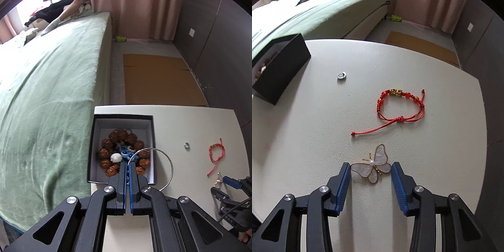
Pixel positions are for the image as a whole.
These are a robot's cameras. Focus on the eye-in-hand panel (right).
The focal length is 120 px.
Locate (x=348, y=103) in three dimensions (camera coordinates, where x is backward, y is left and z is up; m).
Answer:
(-0.146, 0.036, 0.027)

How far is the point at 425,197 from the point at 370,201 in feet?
0.21

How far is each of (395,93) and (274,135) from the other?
17.5cm

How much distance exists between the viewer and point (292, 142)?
125mm

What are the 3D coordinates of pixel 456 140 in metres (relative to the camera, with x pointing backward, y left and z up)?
(-0.132, -0.099, -0.016)

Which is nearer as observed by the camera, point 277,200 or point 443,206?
point 443,206

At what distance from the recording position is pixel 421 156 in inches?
4.96

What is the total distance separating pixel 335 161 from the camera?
0.12 m

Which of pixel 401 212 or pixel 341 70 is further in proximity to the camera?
pixel 341 70

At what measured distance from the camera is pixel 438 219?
3.95 inches

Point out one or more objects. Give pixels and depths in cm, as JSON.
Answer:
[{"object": "gold-rimmed butterfly brooch", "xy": [375, 169], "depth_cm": 12.0}]

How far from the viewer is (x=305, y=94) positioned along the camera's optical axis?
0.493ft

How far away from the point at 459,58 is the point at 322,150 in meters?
1.28

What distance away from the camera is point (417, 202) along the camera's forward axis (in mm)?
67

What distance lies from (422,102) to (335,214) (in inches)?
5.92

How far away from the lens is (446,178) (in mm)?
117

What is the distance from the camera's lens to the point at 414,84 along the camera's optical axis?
0.16 meters

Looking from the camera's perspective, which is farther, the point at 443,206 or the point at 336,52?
the point at 336,52
